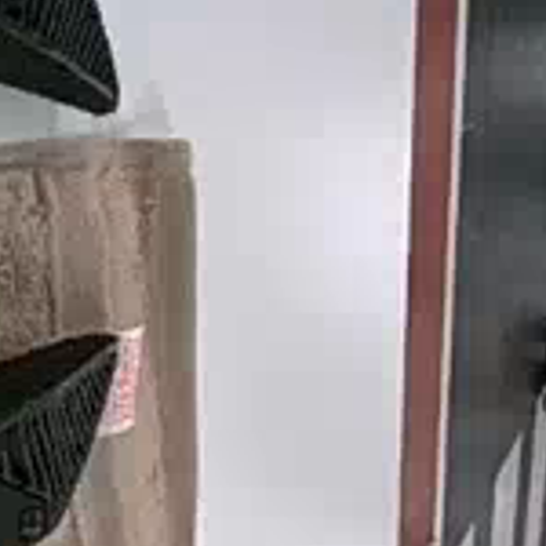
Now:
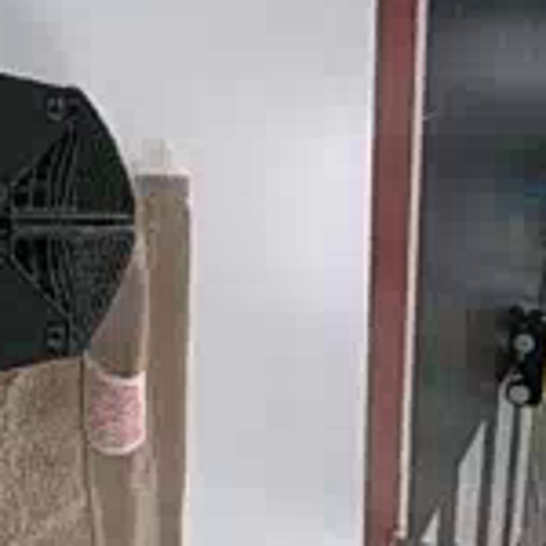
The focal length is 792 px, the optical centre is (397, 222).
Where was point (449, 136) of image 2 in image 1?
[488, 142]
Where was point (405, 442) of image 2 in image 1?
[442, 452]
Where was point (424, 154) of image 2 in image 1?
[462, 161]
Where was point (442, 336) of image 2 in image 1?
[479, 345]
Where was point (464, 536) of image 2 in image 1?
out of view
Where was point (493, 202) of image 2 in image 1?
[532, 209]
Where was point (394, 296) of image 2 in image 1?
[432, 304]
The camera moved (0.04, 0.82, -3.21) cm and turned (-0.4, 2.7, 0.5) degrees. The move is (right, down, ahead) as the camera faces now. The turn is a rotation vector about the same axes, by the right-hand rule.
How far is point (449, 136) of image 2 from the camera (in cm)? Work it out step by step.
In image 1: (488, 142)
Lens distortion: small
Corrected for the turn = (488, 142) rotated by (0.4, -2.7, -0.5) degrees = (450, 136)
Shift in x = 450 - 449 = 1 px, too small to triangulate
Estimated depth ≈ 355.2 cm
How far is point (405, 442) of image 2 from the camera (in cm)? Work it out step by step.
In image 1: (442, 452)
Lens distortion: small
Corrected for the turn = (442, 452) rotated by (0.4, -2.7, -0.5) degrees = (407, 445)
Shift in y = 445 - 442 = 3 px, too small to triangulate
Estimated depth ≈ 353.7 cm
